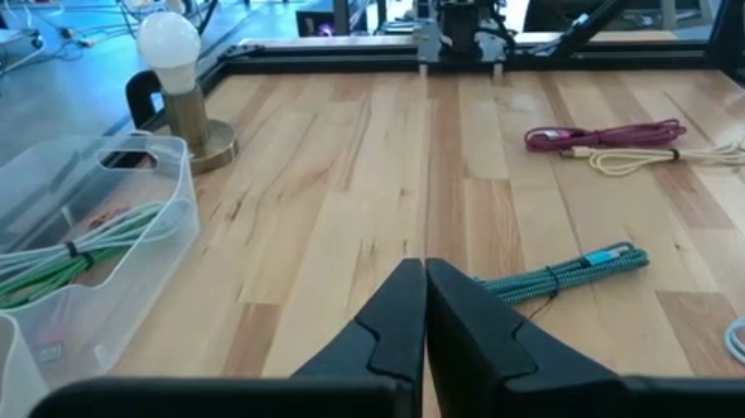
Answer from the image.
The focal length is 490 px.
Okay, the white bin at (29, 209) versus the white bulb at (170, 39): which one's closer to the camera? The white bin.
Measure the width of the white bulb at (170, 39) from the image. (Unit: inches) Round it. Roughly 2 in.
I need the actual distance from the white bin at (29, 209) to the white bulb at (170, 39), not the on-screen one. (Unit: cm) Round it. Roughly 19 cm.
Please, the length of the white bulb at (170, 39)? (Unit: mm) Roughly 77 mm.
